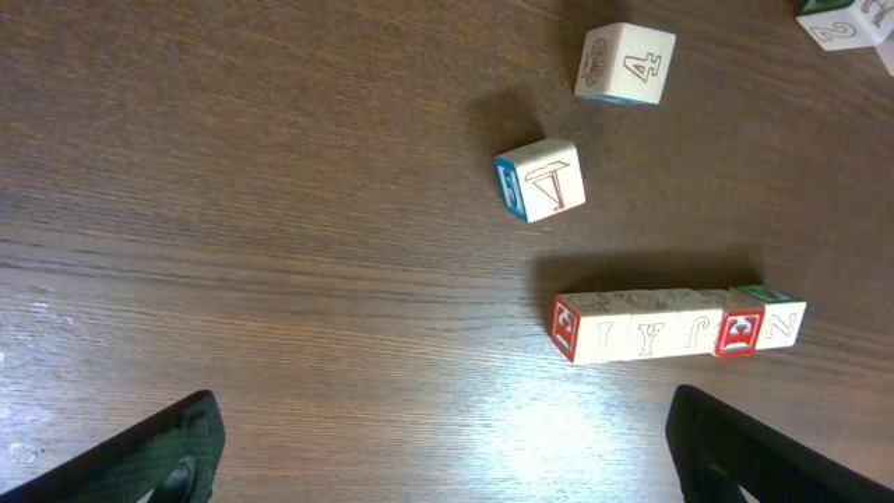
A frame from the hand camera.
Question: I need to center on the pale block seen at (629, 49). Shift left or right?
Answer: My answer: right.

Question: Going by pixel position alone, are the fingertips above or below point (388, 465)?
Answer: The fingertips appear above point (388, 465) in the picture.

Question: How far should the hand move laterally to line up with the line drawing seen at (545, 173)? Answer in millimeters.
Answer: 45 millimeters to the right to line up with the line drawing seen at (545, 173).

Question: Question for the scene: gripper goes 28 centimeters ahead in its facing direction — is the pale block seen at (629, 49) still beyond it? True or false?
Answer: False

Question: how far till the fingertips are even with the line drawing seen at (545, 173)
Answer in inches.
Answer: Approx. 5.2 inches.

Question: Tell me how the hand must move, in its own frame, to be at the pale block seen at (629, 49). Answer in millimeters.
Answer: In the end effector's own frame, reaching the pale block seen at (629, 49) takes a move of 80 millimeters to the right, 65 millimeters up and 147 millimeters forward.

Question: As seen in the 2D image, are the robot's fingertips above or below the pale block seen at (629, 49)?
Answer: The robot's fingertips appear below the pale block seen at (629, 49) in the 2D image.

